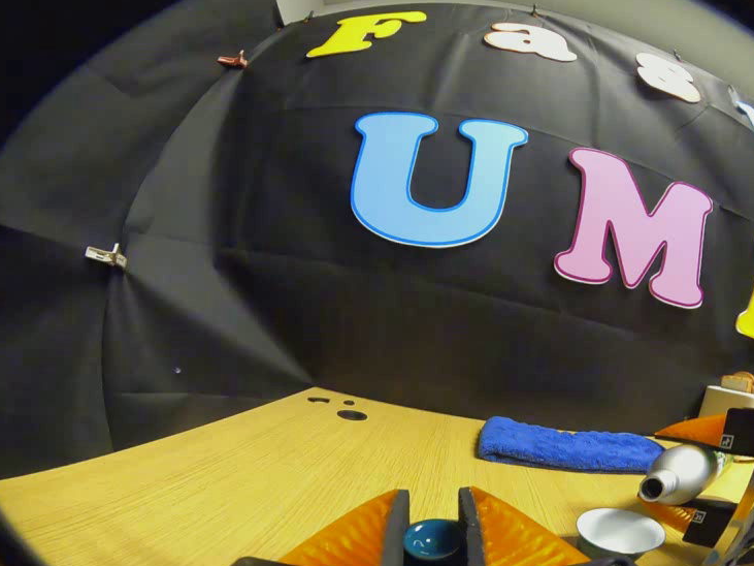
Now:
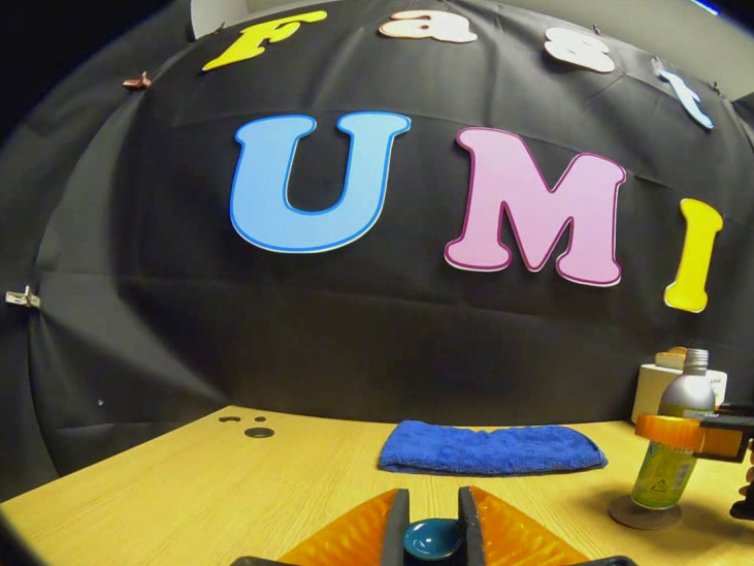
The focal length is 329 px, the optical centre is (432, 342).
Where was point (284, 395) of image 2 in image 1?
[373, 382]
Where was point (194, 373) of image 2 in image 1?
[283, 351]
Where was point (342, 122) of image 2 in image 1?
[464, 127]
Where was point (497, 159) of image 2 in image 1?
[604, 180]
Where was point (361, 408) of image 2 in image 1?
[450, 401]
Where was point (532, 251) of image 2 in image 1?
[630, 269]
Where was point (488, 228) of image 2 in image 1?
[594, 244]
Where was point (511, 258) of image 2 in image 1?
[611, 274]
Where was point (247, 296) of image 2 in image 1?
[357, 282]
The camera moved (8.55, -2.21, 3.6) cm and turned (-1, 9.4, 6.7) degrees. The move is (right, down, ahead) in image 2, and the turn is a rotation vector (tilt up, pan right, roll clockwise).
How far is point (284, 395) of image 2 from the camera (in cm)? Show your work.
In image 1: (373, 382)
Lens distortion: too large to triangulate
Depth by eye: about 58.7 cm
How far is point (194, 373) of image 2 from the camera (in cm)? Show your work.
In image 1: (283, 351)
Lens distortion: too large to triangulate
Depth by eye: about 54.8 cm
